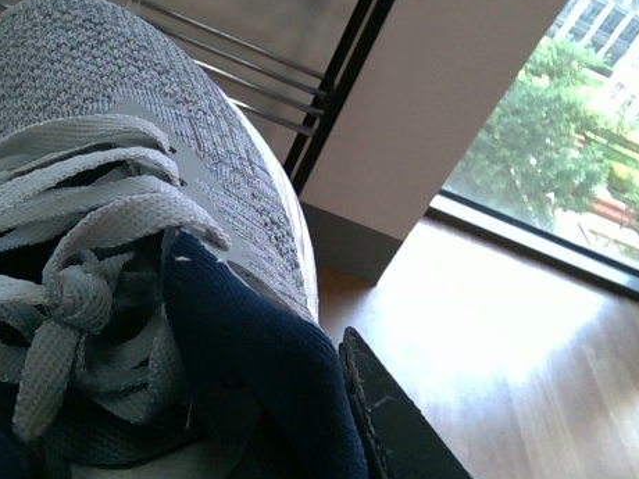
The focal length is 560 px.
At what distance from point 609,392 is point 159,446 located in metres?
1.212

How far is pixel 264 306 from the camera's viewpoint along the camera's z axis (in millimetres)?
77

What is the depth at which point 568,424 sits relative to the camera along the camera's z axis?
993mm

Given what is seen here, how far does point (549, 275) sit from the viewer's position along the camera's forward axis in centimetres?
138.0

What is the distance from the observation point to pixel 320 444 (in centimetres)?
6.6

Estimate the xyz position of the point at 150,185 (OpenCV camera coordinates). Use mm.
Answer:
(-32, -10, 101)

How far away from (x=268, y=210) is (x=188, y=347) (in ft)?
0.190

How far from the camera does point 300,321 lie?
73mm

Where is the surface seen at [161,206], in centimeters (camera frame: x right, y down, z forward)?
(-2.7, -0.6, 9.2)

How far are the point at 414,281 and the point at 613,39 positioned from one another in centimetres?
64.2

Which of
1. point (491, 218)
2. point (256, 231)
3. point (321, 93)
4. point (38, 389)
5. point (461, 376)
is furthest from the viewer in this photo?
point (491, 218)

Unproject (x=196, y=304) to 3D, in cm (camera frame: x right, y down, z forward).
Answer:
(-1.6, 0.9, 7.3)

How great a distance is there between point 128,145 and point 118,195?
0.023 meters

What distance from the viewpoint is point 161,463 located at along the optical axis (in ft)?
0.283

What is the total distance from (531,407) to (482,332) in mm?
161

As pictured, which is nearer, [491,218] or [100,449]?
[100,449]

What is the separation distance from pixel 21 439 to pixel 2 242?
1.41 inches

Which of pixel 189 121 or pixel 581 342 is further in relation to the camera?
pixel 581 342

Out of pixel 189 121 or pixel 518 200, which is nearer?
pixel 189 121

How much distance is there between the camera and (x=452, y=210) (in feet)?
4.370

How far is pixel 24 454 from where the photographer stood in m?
0.087

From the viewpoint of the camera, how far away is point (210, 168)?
131 mm

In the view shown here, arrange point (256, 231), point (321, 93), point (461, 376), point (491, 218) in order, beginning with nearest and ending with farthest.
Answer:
1. point (256, 231)
2. point (321, 93)
3. point (461, 376)
4. point (491, 218)
